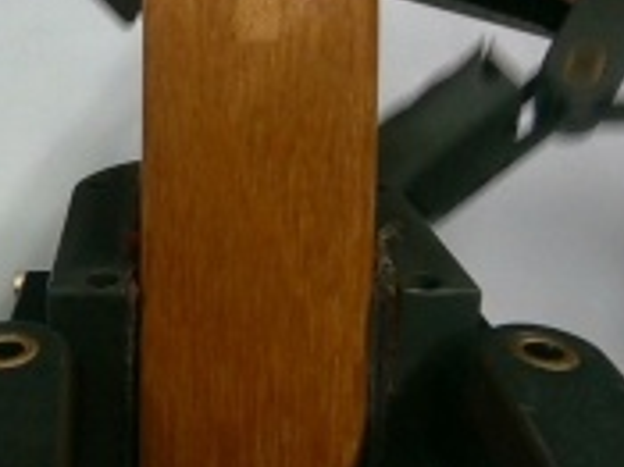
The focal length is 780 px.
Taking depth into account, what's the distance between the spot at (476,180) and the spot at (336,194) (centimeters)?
Around 5.7 cm.
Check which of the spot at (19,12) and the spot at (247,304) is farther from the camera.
The spot at (19,12).
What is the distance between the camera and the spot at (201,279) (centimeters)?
Around 7.5 cm.
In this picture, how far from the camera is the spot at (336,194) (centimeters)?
Around 7.7 cm.
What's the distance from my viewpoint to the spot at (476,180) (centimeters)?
Around 12.9 cm.
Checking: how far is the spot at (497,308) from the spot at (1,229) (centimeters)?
Around 18.6 cm.
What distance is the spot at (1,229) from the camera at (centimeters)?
Around 27.7 cm.
